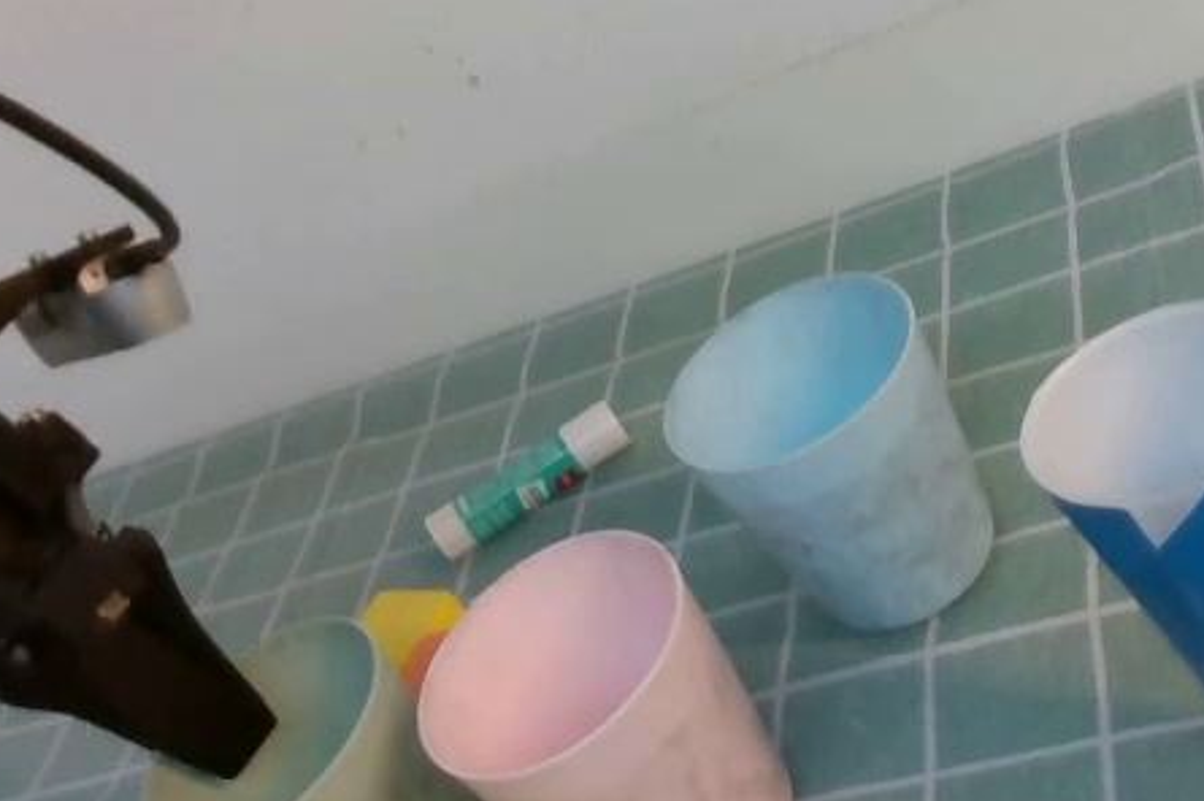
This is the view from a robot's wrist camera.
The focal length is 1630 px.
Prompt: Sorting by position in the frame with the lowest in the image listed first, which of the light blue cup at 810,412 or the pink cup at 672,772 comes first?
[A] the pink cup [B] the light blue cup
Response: A

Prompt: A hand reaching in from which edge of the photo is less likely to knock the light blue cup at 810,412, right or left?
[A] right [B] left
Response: B

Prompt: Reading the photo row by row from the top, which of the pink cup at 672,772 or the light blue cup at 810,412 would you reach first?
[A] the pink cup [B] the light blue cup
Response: B

